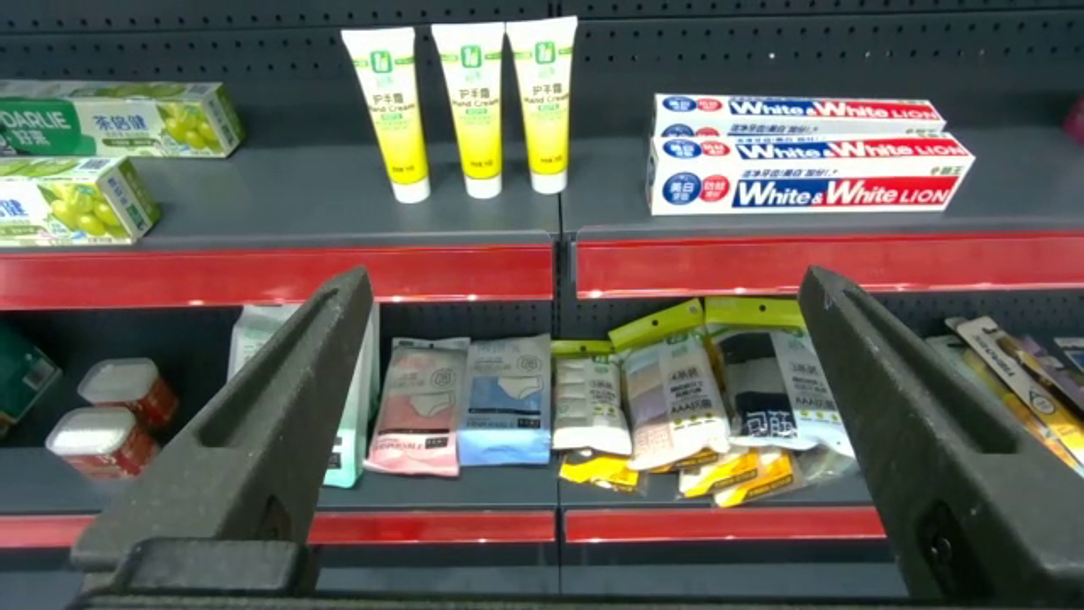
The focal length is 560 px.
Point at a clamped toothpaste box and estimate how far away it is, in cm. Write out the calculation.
Location: (724, 175)
Endpoints: (647, 176), (965, 172)
Size in pixels = √((965 - 647)² + (176 - 172)²) = 318 px
Actual size ≈ 21.8 cm
Depth = focal length · actual size / size in pixels = 560 · 21.8 / 318 = 38.4 cm
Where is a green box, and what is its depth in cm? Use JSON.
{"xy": [65, 117], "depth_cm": 46.9}
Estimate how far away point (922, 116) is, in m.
0.414
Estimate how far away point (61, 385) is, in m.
0.859
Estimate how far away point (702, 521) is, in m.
0.682
